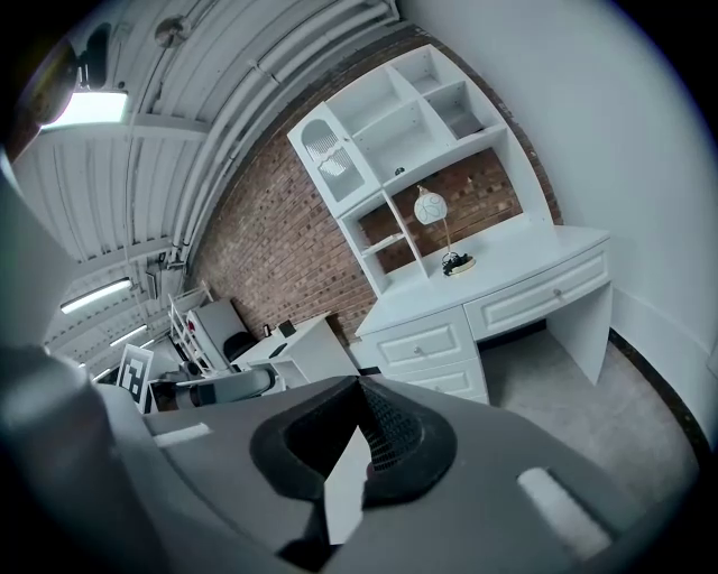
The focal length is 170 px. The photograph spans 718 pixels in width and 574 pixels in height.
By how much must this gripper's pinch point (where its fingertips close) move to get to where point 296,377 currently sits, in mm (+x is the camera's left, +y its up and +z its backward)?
(471, -602, -1041)

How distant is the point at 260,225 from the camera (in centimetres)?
147.1

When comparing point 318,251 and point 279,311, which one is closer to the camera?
point 318,251

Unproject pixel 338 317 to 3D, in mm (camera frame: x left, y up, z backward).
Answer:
(201, -253, -1515)

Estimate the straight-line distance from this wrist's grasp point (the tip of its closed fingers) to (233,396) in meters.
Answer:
0.134

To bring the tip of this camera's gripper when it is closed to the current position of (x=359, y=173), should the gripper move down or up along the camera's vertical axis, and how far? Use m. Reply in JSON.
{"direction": "up", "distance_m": 0.646}

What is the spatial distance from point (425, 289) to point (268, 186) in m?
1.575

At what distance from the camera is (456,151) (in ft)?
2.028

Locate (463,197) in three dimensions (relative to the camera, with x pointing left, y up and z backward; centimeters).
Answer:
(-63.8, 57.0, -87.7)

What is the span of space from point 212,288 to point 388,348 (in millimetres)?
2997

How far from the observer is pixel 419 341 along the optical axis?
0.565m

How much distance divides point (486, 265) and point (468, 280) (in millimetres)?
131

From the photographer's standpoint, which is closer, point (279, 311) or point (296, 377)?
point (296, 377)

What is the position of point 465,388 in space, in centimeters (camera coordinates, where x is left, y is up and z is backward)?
(-41.8, -39.5, -56.0)

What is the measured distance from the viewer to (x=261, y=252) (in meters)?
1.578

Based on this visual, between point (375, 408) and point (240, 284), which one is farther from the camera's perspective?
point (240, 284)

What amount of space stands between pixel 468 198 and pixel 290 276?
1.564 metres

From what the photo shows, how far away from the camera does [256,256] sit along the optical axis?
1.625 metres

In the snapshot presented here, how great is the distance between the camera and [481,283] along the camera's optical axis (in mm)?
485

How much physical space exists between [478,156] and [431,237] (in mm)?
608

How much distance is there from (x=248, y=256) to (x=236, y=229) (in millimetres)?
357

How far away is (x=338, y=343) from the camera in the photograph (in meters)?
1.434

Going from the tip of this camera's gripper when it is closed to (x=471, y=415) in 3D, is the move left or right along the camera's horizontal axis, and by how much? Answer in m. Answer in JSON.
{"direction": "right", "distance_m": 0.053}

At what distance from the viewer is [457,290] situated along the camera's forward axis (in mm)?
533

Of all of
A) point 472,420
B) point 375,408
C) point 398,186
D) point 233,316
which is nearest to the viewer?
point 472,420

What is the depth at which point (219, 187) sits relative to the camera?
1.479 m

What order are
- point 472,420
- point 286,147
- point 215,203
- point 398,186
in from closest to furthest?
point 472,420 < point 398,186 < point 286,147 < point 215,203
